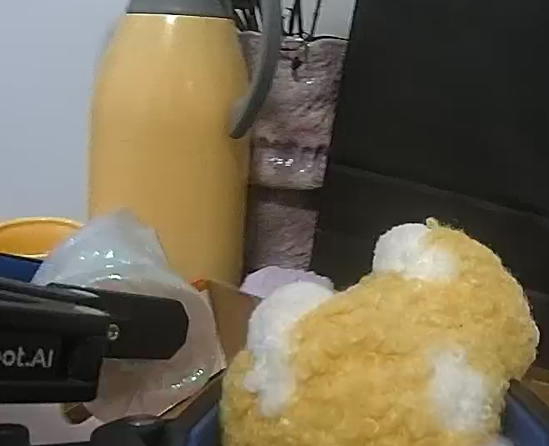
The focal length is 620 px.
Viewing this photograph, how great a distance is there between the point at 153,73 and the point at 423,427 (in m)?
0.414

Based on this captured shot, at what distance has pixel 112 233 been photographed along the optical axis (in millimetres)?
201

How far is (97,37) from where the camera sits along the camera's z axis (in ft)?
2.910

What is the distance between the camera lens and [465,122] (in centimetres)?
50.0

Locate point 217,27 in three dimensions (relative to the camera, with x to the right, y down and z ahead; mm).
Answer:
(-48, -155, 480)

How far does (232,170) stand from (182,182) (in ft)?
0.148

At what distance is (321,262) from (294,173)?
3.54 inches

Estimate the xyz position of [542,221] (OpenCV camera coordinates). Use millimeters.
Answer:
(216, -2, 470)

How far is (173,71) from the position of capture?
0.467 m

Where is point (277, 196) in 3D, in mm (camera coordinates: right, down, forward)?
(3, -26, 613)

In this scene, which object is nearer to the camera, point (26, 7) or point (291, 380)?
point (291, 380)

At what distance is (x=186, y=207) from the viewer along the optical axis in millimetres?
492

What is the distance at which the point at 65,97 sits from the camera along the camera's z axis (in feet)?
3.116

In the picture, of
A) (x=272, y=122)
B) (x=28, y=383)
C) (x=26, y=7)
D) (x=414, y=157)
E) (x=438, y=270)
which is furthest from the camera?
(x=26, y=7)

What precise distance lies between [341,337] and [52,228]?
17.68 inches

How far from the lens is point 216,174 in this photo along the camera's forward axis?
1.627 feet

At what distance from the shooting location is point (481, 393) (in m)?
0.105

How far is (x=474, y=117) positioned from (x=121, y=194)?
11.64 inches

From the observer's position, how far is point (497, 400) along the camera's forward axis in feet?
0.353

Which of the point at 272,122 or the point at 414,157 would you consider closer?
the point at 414,157

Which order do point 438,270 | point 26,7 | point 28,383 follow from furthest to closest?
point 26,7 > point 438,270 > point 28,383

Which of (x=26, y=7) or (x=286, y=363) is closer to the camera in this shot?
(x=286, y=363)

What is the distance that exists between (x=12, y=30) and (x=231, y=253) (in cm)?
74.6
